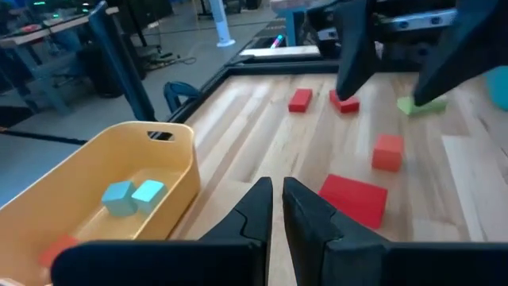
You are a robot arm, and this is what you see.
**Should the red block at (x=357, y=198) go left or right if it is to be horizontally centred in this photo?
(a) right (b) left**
b

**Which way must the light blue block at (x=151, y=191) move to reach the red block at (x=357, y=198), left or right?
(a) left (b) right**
b

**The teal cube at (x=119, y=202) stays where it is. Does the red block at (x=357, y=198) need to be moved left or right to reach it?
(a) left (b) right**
a

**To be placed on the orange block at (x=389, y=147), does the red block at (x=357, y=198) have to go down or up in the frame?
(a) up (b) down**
a

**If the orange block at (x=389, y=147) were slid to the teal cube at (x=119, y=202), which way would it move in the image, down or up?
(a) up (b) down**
b

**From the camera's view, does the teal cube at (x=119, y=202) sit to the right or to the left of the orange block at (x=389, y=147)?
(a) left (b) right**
a

